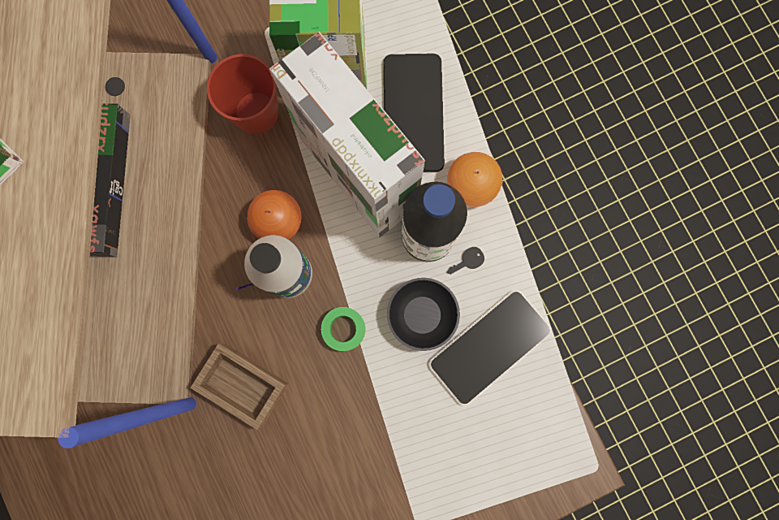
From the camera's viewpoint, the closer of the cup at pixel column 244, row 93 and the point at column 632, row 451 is the cup at pixel column 244, row 93.
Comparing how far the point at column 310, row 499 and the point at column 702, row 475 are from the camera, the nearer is the point at column 310, row 499.
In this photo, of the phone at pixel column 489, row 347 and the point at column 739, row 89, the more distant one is the point at column 739, row 89.
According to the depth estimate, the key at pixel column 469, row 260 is 0.83 metres from the camera.
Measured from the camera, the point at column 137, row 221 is 0.84 metres away.
